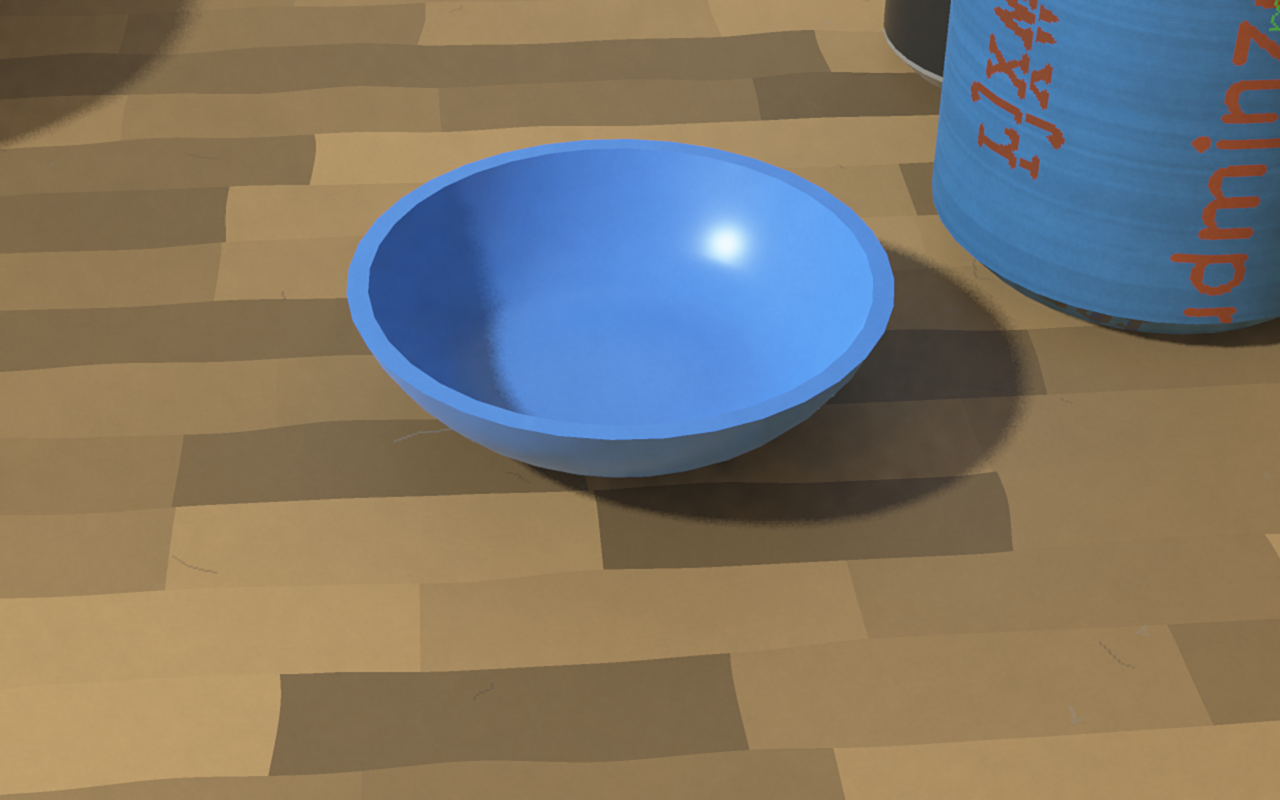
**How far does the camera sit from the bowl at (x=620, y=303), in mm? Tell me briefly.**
326 mm, roughly.

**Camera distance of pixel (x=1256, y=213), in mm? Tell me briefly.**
Around 309 mm.

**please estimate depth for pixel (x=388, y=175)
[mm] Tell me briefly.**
Estimated at 365 mm.

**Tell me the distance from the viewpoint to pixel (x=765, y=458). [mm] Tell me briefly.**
The depth is 302 mm.

